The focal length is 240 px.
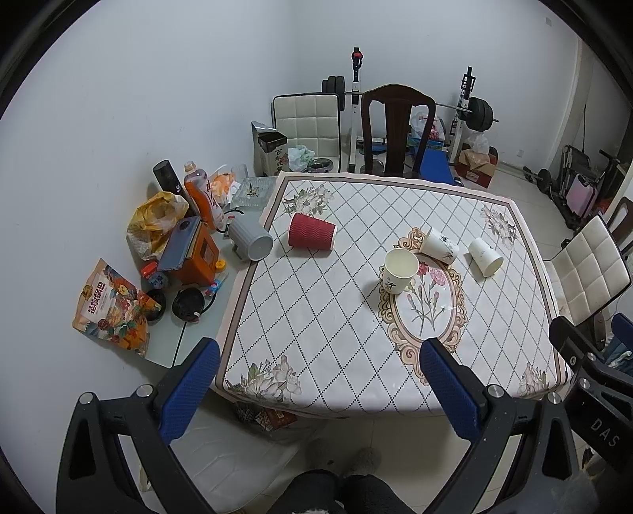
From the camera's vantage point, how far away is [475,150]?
171.9 cm

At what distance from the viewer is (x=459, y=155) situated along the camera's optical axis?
185.7cm

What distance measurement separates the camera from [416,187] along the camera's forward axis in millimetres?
747

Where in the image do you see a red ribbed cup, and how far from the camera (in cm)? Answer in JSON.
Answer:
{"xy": [311, 236], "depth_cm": 56.9}

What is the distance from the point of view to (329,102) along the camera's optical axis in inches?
47.06

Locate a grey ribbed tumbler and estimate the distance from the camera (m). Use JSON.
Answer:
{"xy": [251, 239], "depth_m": 0.552}

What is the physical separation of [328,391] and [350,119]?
2.419 m

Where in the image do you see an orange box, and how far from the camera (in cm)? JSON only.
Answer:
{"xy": [198, 253], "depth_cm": 51.4}

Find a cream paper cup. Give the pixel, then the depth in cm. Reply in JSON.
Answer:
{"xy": [400, 271], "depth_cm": 46.6}

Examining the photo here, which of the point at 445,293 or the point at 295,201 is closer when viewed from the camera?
the point at 445,293

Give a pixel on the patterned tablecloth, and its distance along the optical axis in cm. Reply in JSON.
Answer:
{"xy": [317, 316], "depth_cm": 51.5}

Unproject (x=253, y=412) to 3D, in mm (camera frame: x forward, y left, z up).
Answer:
(645, 202, -451)

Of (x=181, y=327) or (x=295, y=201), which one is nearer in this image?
(x=181, y=327)

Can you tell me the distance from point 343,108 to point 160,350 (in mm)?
2111

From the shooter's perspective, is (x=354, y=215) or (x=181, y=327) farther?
(x=354, y=215)

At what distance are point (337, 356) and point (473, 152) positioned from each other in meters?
2.283

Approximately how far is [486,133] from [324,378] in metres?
2.832

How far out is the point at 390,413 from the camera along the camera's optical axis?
398mm

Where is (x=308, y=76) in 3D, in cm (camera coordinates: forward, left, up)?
(170.0, 9.0, 175.2)

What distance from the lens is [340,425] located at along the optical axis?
3.157 ft

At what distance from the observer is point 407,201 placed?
2.327 ft

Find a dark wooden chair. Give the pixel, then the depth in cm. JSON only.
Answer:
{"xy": [398, 131], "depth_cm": 115.1}

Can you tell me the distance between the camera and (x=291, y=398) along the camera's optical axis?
1.368 ft
